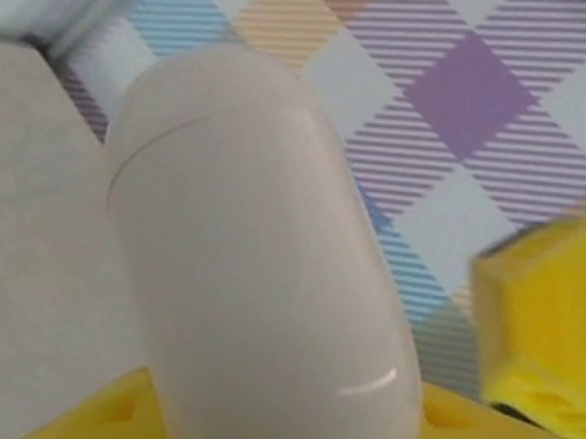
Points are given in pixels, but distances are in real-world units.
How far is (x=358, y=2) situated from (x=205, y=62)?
2.329 ft

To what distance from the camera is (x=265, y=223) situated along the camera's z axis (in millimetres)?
63

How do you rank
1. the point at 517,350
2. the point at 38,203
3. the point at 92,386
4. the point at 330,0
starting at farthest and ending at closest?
the point at 330,0, the point at 38,203, the point at 92,386, the point at 517,350

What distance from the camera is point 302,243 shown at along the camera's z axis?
63 millimetres

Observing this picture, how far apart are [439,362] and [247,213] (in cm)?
71.2

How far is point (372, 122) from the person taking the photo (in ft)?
2.473

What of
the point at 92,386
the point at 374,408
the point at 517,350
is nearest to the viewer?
the point at 374,408

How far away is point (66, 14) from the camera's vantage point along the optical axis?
826mm

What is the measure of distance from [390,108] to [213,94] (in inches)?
27.29

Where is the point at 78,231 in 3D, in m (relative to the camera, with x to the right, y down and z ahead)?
(-0.177, 0.009, 0.646)

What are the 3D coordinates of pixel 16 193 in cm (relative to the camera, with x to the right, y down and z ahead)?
(-21.7, -2.1, 61.1)

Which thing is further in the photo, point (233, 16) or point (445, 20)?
point (233, 16)

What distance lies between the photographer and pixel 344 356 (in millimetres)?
62

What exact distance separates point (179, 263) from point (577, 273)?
134mm

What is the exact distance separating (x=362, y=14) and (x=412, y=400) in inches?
28.23

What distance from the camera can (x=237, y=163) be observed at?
0.065 m

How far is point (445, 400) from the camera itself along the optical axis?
0.265ft

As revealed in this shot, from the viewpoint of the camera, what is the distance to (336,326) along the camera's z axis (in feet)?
0.204

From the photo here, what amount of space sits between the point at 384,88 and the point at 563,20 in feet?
0.569

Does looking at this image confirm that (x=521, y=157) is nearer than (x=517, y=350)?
No

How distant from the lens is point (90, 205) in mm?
685

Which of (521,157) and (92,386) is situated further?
(521,157)

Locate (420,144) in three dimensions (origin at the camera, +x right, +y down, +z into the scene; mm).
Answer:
(121, -73, 740)
